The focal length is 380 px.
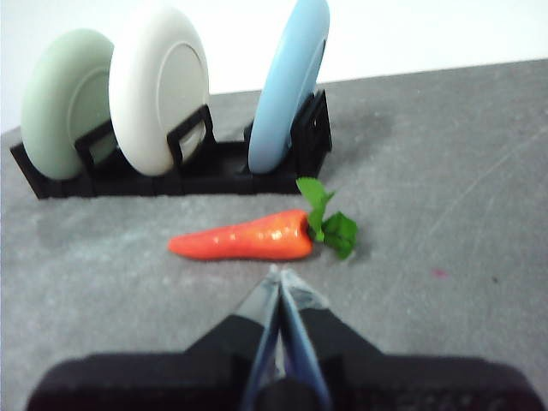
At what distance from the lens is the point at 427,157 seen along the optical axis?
1.444 ft

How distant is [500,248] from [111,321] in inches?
12.30

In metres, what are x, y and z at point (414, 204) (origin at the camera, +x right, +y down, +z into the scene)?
(0.128, 0.000, 0.370)

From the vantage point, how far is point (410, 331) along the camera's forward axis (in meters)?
0.254

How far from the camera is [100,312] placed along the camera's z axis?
324 millimetres

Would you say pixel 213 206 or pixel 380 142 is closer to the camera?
pixel 213 206

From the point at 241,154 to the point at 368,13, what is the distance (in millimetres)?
348

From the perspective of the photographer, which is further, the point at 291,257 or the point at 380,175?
the point at 380,175

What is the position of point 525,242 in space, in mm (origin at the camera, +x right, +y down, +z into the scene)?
(189, 30, 300)

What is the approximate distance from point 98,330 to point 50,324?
50mm

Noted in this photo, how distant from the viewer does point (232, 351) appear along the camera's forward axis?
7.9cm

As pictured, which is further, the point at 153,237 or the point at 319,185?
the point at 153,237

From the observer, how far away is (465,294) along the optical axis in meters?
0.270

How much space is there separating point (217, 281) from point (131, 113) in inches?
7.41

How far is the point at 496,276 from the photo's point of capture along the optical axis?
10.93 inches

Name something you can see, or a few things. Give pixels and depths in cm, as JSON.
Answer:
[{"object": "carrot", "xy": [244, 241], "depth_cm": 33.0}]

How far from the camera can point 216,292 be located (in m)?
0.320

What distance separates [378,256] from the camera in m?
0.319
